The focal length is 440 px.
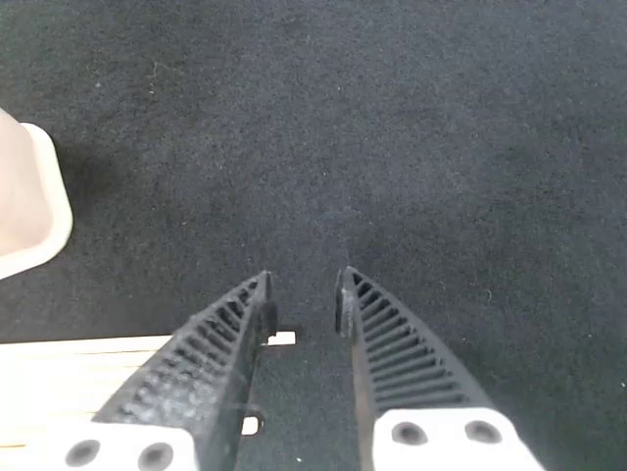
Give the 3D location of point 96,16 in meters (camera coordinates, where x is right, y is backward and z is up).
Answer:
(-0.110, -0.232, 0.111)

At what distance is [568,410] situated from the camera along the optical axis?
167 mm

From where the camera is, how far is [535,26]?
0.21 m

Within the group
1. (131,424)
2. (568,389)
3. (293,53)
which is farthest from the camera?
(293,53)

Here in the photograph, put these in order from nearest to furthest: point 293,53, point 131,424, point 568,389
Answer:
point 131,424 < point 568,389 < point 293,53

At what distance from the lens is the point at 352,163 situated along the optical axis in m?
0.20

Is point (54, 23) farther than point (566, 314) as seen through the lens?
Yes

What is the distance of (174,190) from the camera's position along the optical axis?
0.20m

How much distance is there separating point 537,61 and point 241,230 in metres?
0.16

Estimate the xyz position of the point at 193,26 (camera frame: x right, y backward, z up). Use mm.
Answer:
(-58, -226, 103)

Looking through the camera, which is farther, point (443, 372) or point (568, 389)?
point (568, 389)

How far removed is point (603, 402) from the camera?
0.17m

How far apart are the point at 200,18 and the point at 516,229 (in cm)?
18.2

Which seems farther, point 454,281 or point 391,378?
point 454,281

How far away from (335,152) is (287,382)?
101 millimetres

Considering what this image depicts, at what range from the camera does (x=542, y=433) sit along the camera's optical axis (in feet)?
0.55

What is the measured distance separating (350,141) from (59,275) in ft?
0.47

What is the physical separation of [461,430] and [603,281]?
137 mm

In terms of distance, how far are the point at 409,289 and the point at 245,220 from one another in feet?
0.25

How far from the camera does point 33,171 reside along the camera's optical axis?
19.1 centimetres

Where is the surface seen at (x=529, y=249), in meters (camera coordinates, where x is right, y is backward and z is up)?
(0.091, -0.184, -0.008)

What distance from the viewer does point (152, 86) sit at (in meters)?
0.22

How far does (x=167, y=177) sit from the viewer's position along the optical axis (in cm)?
20.5
